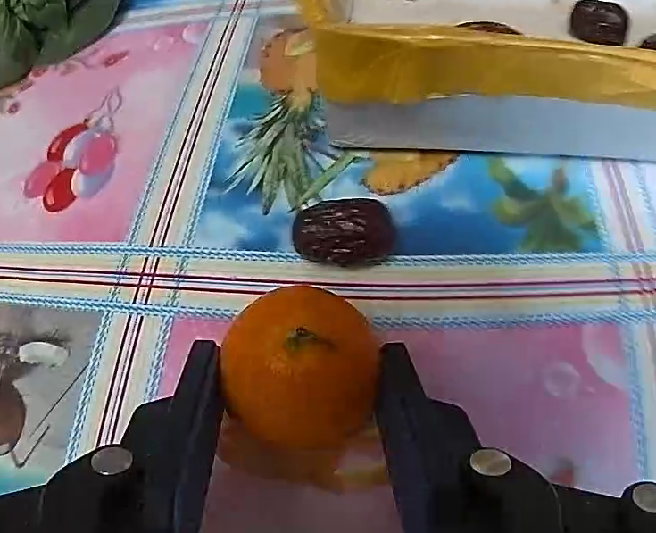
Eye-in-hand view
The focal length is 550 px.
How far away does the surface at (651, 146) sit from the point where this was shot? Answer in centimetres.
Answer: That's 15.0 centimetres.
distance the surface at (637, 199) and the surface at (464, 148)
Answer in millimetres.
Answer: 59 millimetres
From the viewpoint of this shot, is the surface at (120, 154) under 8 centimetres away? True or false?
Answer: False.
